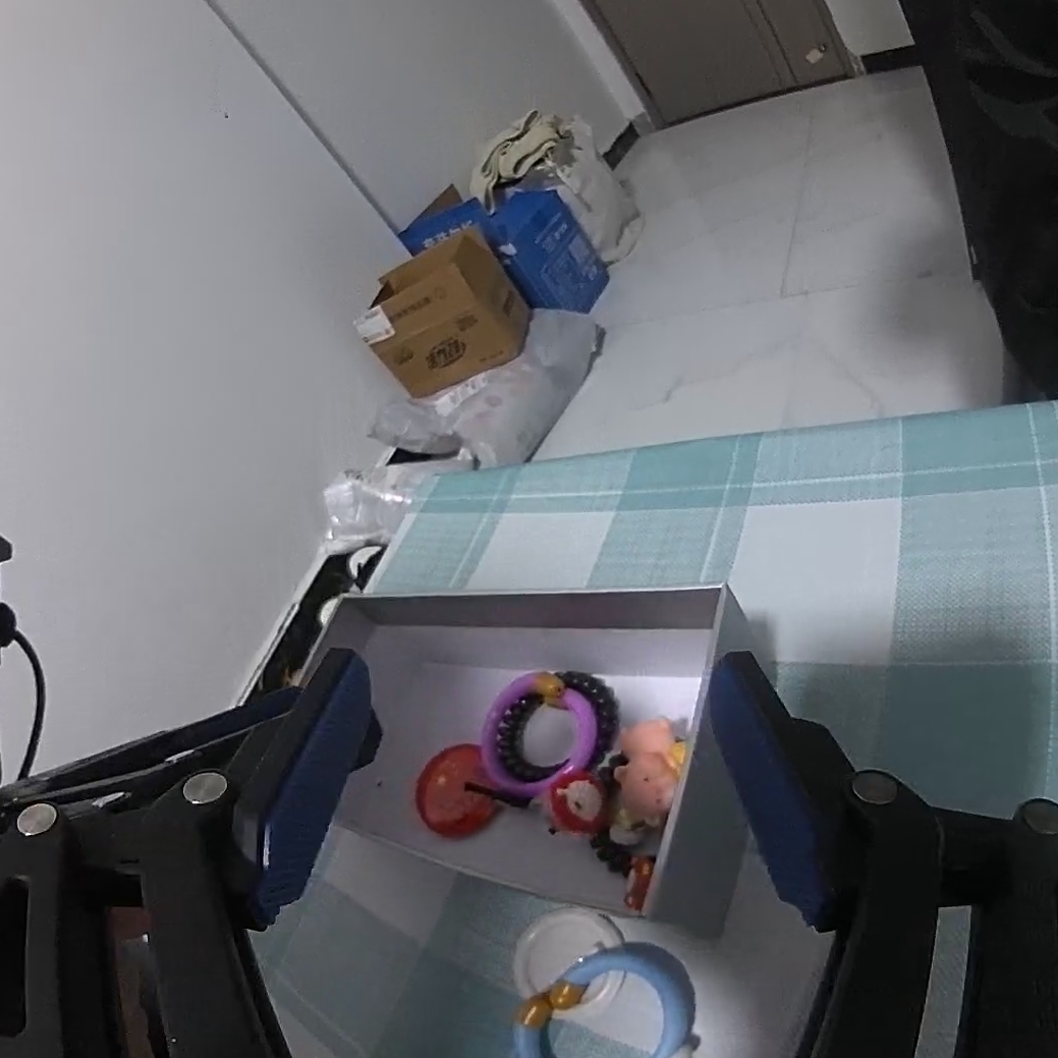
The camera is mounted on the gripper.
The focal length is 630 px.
- If the camera had to dodge the teal-and-white checked cloth at (1003, 605), which way should it dodge, right or left? Answer in JSON.
- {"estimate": "left"}
- When the teal-and-white checked cloth at (1003, 605) is dragged toward the photo's centre, which side of it trails, right or left? Answer in JSON.
- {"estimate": "right"}
